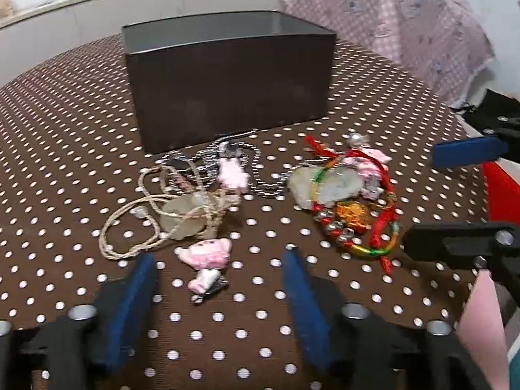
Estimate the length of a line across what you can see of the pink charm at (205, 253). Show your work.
Physical span ≈ 2.3 cm
Endpoints: (177, 255), (229, 253)
Span in the image = √((229 - 177)² + (255 - 253)²) = 52 px
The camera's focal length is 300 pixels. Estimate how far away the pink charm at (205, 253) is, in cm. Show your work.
Distance = focal length · physical span / span in the image = 300 · 2.3 / 52 = 13.3 cm
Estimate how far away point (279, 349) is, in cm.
9.7
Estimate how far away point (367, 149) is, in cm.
17.8
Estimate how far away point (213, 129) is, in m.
0.191
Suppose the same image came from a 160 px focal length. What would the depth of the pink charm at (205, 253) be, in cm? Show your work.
Distance = focal length · physical span / span in the image = 160 · 2.3 / 52 = 7.1 cm
